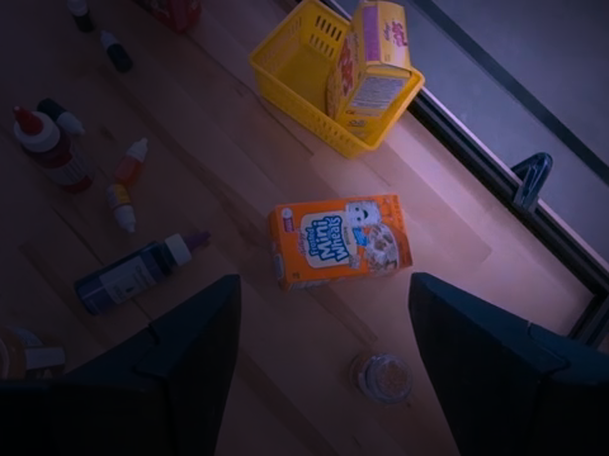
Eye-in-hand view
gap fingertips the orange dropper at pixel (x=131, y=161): 33.7 cm
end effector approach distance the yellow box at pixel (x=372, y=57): 26.8 cm
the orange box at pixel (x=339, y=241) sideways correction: 2.8 cm to the right
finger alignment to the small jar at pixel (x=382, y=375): 5.9 cm to the right; 17.7 cm down
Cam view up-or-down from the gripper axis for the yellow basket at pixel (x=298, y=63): up
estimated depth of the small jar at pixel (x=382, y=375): 33.4 cm
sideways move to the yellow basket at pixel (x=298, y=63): 0.9 cm to the left
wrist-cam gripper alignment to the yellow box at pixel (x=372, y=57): 5.1 cm to the right; 6.5 cm up
